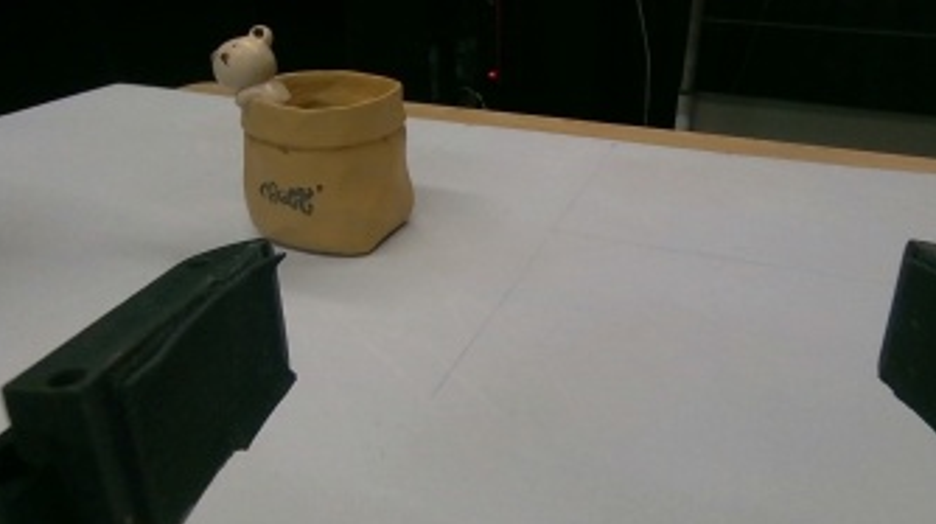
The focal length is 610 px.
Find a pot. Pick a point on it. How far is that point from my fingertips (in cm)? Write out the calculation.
Where the fingertips would meet: at (579, 278), depth ~ 11.2 cm
Pot: at (326, 163), depth ~ 28.0 cm
Forward = object depth - fingertip depth = 28.0 - 11.2 = 16.8 cm
Right of the fingertips ~ -10.3 cm
Down from the fingertips ~ -4.3 cm
Total distance = sqrt(forward**2 + right**2 + down**2) = sqrt(16.8**2 + (-10.3)**2 + (-4.3)**2) = 20.2 cm
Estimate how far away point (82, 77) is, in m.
1.251
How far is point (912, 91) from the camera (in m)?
1.543
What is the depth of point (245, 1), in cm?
144.2
